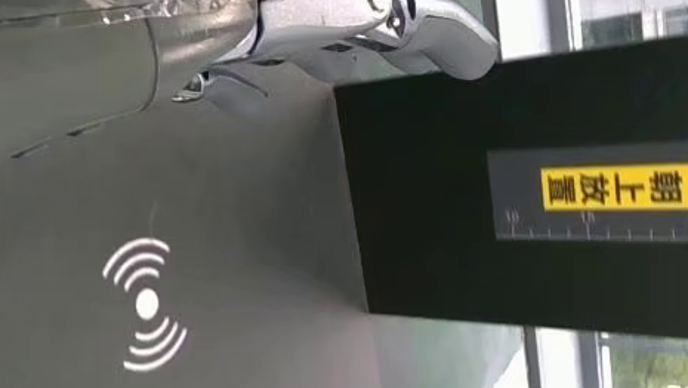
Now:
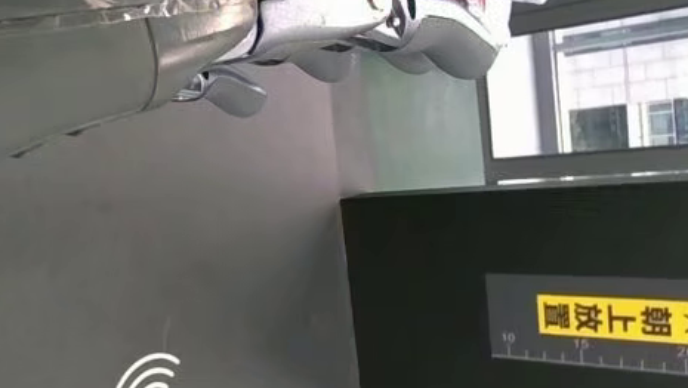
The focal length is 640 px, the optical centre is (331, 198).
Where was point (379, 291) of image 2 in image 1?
[378, 180]
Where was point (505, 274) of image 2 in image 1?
[507, 151]
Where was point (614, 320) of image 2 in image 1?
[622, 189]
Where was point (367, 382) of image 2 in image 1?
[371, 273]
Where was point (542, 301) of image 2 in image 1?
[546, 175]
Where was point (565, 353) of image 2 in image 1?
[571, 227]
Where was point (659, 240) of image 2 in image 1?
[668, 101]
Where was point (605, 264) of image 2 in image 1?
[612, 131]
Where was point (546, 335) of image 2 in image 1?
[551, 211]
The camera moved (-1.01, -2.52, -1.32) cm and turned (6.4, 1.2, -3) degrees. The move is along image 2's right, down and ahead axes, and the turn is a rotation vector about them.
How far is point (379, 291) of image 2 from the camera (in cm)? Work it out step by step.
In image 1: (378, 180)
Lens distortion: small
Without the rotation = (378, 180) rotated by (-6.4, -1.2, 3) degrees = (364, 254)
Parallax in y = 254 - 291 = -37 px
Pixels from centre = 254 - 198 = 56 px
Depth = (focal length * move down - pixels from centre * move ahead) / parallax = (640 * (-2.52) - 56 * (-1.32)) / (-37) = (-1612.8 - (-73.92)) / (-37) = -1538.88 / (-37) = 41.6 cm
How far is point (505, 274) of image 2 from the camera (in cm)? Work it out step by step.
In image 1: (507, 151)
Lens distortion: small
Without the rotation = (507, 151) rotated by (-6.4, -1.2, 3) degrees = (493, 231)
Parallax in y = 231 - 274 = -43 px
Pixels from centre = 231 - 198 = 33 px
Depth = (focal length * move down - pixels from centre * move ahead) / parallax = (640 * (-2.52) - 33 * (-1.32)) / (-43) = (-1612.8 - (-43.56)) / (-43) = -1569.24 / (-43) = 36.5 cm
